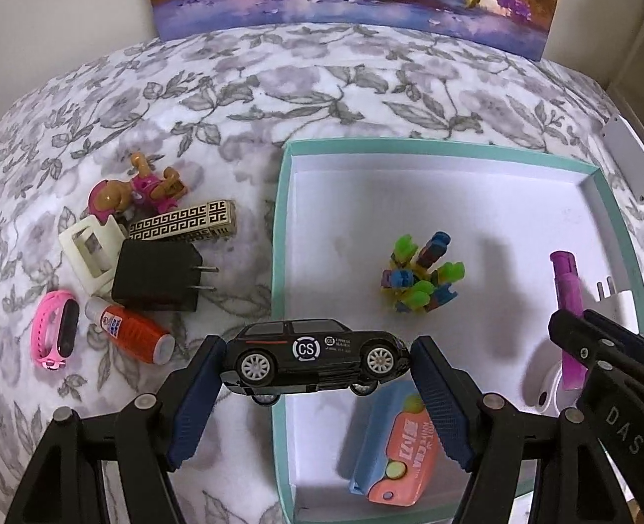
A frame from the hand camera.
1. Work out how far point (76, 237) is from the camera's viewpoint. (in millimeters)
about 161 millimeters
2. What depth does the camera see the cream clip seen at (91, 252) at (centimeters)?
about 17.1 centimeters
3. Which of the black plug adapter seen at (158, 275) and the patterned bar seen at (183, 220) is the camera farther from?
the patterned bar
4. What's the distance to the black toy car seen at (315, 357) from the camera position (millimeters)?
about 103 millimeters
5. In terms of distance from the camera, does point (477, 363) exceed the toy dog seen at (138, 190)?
no
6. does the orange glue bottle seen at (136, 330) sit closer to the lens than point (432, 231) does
yes
